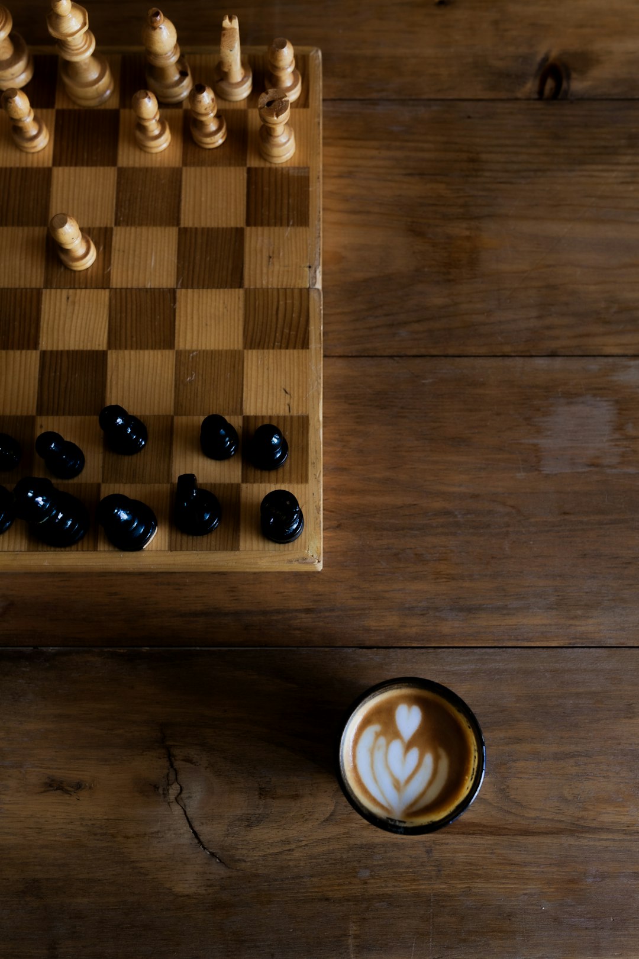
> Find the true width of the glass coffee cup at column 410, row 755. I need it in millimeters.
About 82 mm.
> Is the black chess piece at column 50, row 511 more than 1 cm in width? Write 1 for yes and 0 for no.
1
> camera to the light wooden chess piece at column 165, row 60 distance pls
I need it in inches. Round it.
About 25 in.
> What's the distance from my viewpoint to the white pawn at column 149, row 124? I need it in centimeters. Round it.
About 63 cm.
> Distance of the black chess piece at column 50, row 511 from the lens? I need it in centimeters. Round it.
About 58 cm.
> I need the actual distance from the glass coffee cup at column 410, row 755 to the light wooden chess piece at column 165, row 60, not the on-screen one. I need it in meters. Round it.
About 0.40 m.
